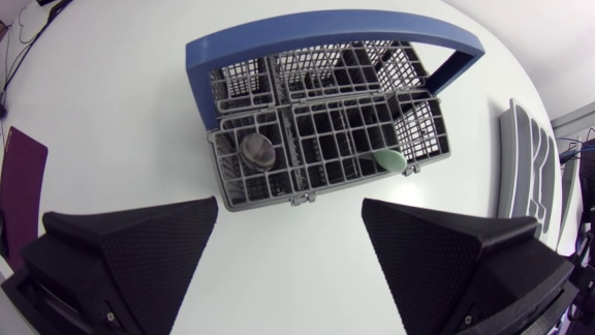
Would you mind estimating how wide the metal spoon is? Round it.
approx. 0.02 meters

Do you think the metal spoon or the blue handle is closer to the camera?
the blue handle

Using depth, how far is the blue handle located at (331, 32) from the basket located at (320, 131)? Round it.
approx. 0.11 meters

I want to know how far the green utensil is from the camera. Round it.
approx. 0.16 meters

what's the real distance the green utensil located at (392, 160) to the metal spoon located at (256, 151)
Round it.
approx. 0.10 meters

